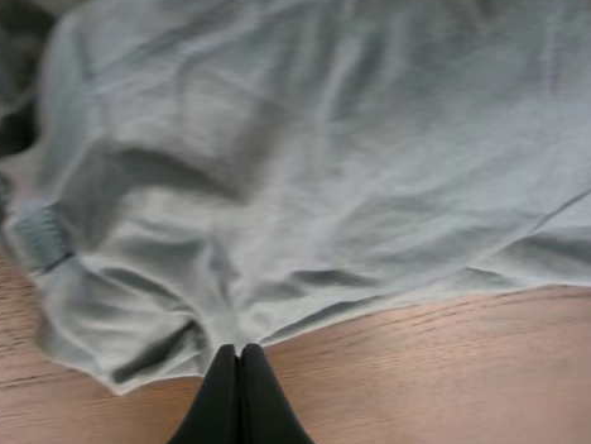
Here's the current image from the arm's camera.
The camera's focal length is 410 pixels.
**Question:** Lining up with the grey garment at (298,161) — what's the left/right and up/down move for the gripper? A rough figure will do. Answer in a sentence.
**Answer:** To aim the arm at the grey garment, jog it 16mm to the right and 36mm up.

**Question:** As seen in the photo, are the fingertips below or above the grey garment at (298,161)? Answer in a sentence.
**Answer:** In the photo, the fingertips are below the grey garment at (298,161).

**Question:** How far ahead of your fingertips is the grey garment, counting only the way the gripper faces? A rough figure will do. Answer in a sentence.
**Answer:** Depth-wise, along the approach, the grey garment lies in front of the fingers by 41mm.

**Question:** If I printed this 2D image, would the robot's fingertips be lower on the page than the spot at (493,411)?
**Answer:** No.

